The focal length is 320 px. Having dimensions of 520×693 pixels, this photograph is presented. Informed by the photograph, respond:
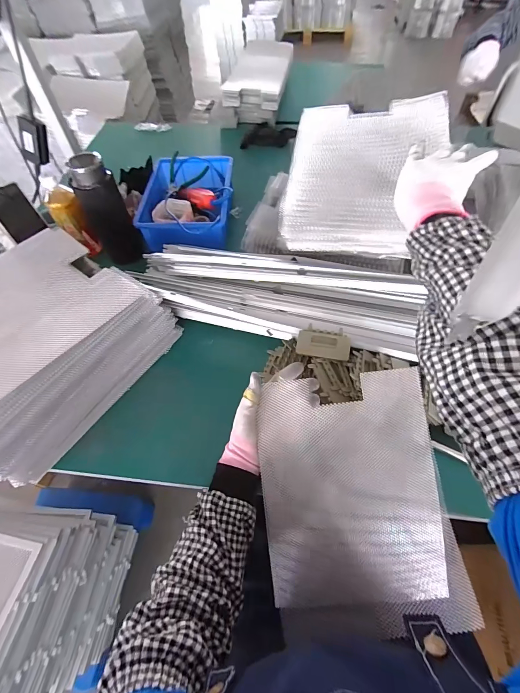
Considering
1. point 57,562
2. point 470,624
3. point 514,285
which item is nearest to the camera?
point 514,285

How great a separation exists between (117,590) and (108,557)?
12.5cm

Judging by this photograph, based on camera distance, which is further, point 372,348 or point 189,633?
point 372,348

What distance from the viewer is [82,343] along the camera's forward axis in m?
0.438

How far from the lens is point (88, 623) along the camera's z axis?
2.135ft

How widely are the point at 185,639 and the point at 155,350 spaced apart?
403mm

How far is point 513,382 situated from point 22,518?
98.3cm

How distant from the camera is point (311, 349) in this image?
1.698ft

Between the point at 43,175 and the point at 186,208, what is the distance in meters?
0.276

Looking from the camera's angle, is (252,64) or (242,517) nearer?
(242,517)

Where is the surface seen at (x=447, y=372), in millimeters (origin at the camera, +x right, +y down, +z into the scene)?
(160, 23, 270)

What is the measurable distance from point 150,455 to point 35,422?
18.5 centimetres

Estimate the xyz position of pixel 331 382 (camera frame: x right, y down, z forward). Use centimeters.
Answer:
(11.3, 5.6, 49.5)

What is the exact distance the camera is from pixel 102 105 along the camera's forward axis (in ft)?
4.250

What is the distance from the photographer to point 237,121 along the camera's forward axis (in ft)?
3.390

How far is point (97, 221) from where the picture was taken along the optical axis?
2.235ft

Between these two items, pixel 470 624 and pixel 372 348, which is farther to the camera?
pixel 372 348

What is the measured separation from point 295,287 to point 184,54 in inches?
92.97

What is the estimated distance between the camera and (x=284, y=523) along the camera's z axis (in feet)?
1.455

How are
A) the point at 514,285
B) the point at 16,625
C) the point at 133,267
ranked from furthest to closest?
the point at 133,267
the point at 16,625
the point at 514,285

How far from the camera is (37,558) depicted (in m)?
0.466

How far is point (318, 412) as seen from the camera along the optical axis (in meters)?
0.461

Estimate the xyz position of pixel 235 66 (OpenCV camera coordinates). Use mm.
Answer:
(-91, -1022, 1148)
